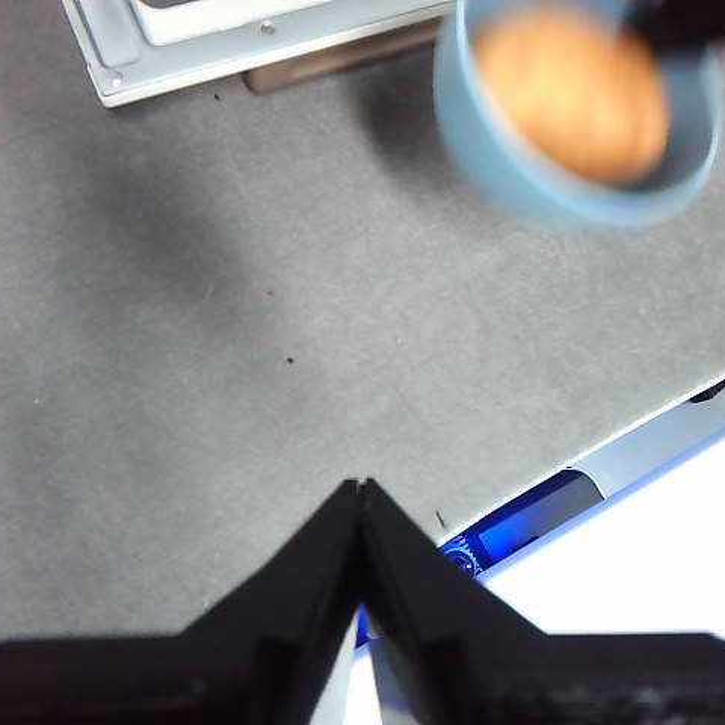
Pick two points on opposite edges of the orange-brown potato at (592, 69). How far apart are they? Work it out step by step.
True size: about 6.2 cm
Edge pixels: (530, 141), (626, 31)
Size in pixels = sqrt((626 - 530)^2 + (141 - 31)^2) = 146 px
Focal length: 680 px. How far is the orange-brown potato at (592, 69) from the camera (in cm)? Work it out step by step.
Distance from the camera = focal length * true size / size in pixels = 680 * 6.2 / 146 = 28.9 cm
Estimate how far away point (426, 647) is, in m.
0.069
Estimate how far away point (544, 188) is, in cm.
25.8
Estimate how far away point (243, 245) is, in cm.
34.8
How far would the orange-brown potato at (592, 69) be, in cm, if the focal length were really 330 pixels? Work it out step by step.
Distance from the camera = focal length * true size / size in pixels = 330 * 6.2 / 146 = 14.0 cm
